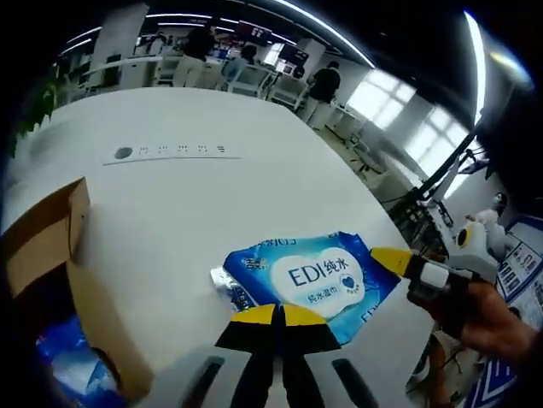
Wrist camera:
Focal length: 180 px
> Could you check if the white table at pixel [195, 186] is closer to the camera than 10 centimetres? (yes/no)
no
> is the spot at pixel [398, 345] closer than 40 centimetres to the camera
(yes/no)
yes
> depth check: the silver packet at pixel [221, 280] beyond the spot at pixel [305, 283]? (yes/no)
yes
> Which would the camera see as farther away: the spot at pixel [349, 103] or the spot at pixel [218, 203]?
the spot at pixel [349, 103]
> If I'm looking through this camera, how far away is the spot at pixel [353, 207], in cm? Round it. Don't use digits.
forty-four centimetres
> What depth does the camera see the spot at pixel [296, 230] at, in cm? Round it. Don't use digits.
twenty-nine centimetres
